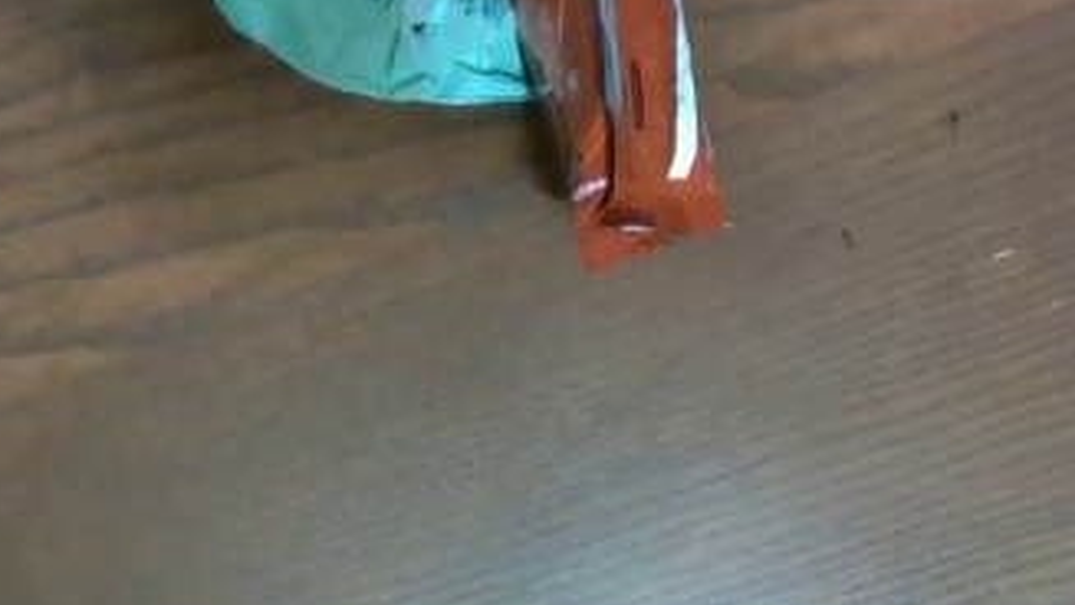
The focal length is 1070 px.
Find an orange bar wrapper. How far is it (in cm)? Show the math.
Location: (636, 83)
Edges: (530, 65), (681, 18)
Span in the image = √((681 - 530)² + (65 - 18)²) = 158 px
Real span ≈ 3.4 cm
Depth = focal length × real span / span in the image = 1070 × 3.4 / 158 = 23.0 cm
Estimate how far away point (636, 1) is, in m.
0.228
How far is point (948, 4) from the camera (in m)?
0.257
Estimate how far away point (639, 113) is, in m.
0.231
